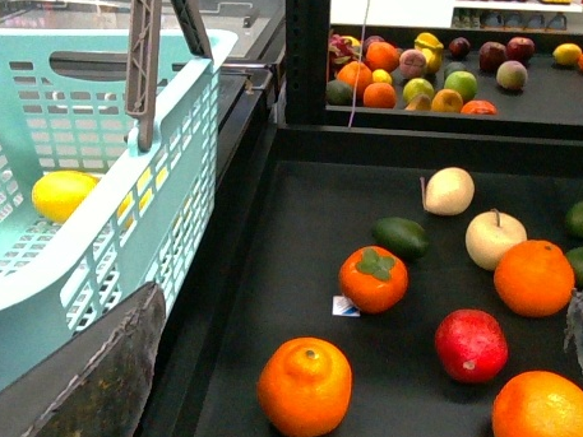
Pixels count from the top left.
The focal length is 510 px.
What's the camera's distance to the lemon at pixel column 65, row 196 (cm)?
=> 53.3
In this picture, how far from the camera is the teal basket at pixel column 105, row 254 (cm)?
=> 27.9
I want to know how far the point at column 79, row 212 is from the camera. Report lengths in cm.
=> 24.1
